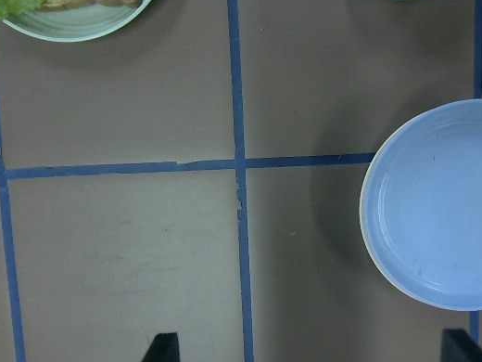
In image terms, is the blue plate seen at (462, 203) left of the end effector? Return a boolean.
false
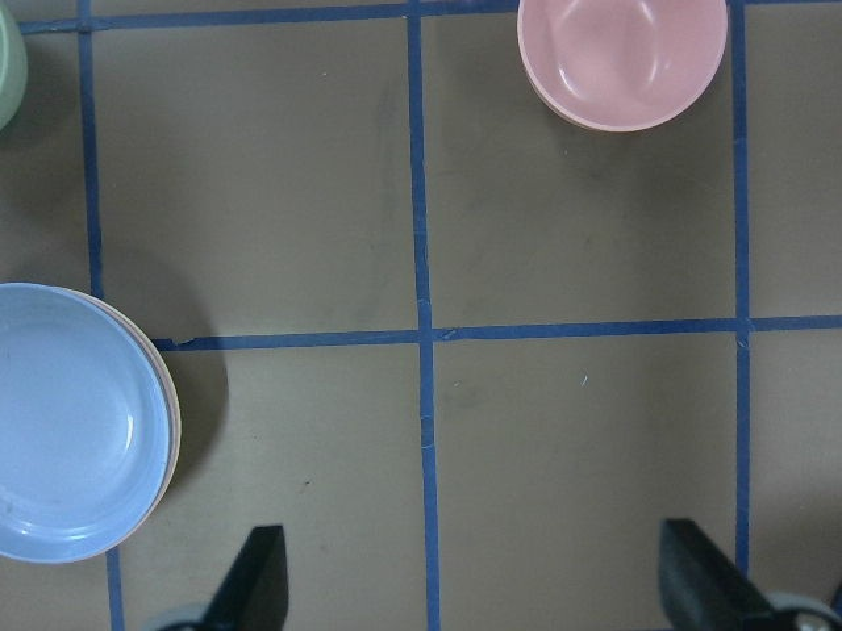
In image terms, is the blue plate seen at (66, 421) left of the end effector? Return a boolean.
true
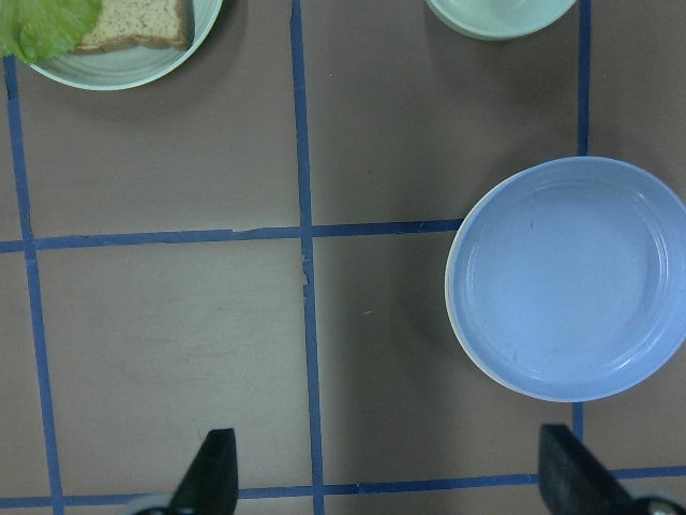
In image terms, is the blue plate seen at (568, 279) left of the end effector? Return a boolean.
false
